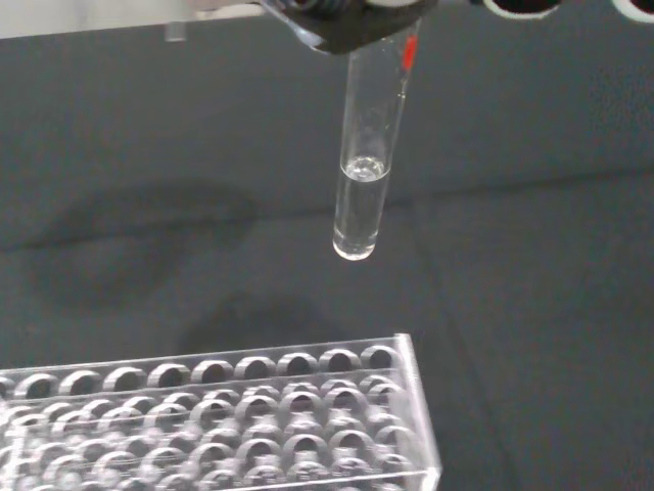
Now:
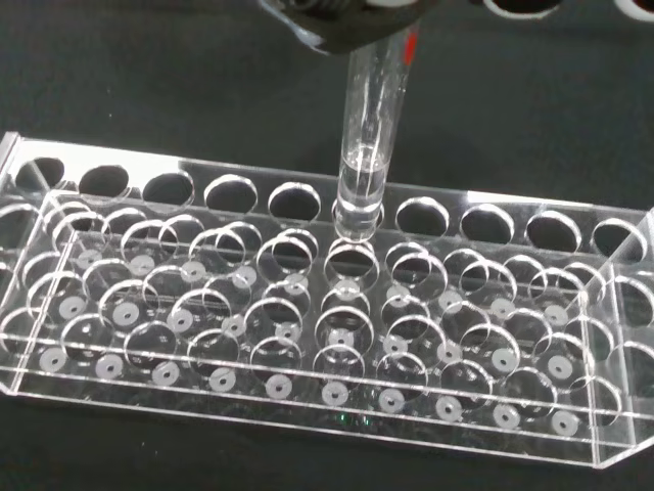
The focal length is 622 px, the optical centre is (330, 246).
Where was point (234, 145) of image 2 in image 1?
[133, 334]
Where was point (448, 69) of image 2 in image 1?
[283, 245]
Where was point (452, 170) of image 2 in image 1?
[294, 319]
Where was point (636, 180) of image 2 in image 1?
[420, 301]
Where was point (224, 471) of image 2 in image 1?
out of view
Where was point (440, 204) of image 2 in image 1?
[268, 355]
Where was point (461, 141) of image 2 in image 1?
[298, 296]
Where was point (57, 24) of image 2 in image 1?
out of view
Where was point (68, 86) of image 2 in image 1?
[1, 314]
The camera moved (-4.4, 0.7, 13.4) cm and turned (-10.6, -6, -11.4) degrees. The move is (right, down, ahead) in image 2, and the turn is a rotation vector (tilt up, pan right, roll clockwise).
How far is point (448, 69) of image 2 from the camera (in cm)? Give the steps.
In image 1: (283, 245)
Lens distortion: small
With the camera's turn undone = (283, 245) rotated by (10.6, 6, 11.4) degrees = (360, 126)
Parallax in x = 360 - 448 = -88 px
Pixels from centre = 360 - 330 = 30 px
Depth = (focal length · move right - pixels from centre · move ahead) / parallax = (622 · (-4.4) - 30 · 13.4) / (-88) = (-2736.8 - 402) / (-88) = -3138.8 / (-88) = 35.7 cm
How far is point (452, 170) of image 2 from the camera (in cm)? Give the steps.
In image 1: (294, 319)
Lens distortion: small
With the camera's turn undone = (294, 319) rotated by (10.6, 6, 11.4) degrees = (357, 202)
Parallax in x = 357 - 452 = -95 px
Pixels from centre = 357 - 330 = 27 px
Depth = (focal length · move right - pixels from centre · move ahead) / parallax = (622 · (-4.4) - 27 · 13.4) / (-95) = (-2736.8 - 361.8) / (-95) = -3098.6 / (-95) = 32.6 cm
